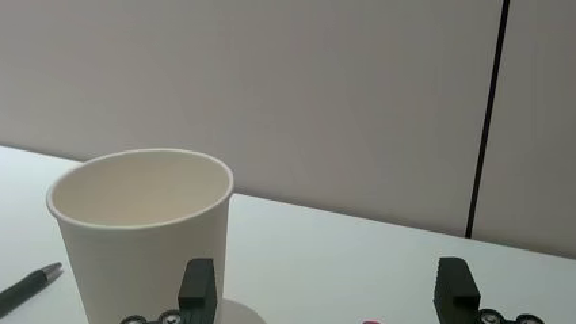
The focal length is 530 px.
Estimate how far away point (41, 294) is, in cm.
36.0
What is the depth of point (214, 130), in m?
0.491
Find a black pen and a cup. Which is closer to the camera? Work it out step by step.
Black pen: at (26, 288), depth ≈ 35.2 cm
Cup: at (137, 213), depth ≈ 29.4 cm
Compare the depths: 29.4 < 35.2
Closer to the camera: cup
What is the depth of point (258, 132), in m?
0.475
